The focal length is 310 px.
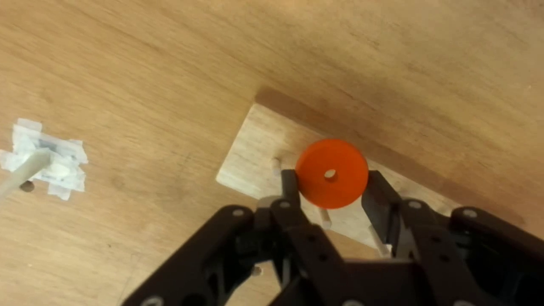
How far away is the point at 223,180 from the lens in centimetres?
19.3

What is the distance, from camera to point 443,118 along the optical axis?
18.9 cm

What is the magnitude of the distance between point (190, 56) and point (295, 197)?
0.095m

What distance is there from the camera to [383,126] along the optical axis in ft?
0.621

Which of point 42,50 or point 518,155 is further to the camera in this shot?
point 518,155

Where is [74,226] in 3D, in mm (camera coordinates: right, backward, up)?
(-131, -206, -47)

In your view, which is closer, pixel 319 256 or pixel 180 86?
pixel 319 256

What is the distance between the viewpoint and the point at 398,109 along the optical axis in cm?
18.6

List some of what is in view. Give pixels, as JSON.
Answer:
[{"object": "orange ring", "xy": [332, 193]}]

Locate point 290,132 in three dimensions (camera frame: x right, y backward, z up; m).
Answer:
(0.010, -0.176, 0.012)

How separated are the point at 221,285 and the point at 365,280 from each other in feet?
0.147

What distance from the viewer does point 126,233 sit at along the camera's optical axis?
21.1 centimetres

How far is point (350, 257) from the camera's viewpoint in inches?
9.14

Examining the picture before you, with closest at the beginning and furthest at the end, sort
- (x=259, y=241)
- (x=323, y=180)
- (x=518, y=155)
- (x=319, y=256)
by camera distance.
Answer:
(x=319, y=256)
(x=259, y=241)
(x=323, y=180)
(x=518, y=155)

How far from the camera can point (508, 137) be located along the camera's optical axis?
197mm

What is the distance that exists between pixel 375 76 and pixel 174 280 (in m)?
0.148

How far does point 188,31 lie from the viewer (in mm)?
162

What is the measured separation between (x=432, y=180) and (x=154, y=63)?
0.612 feet
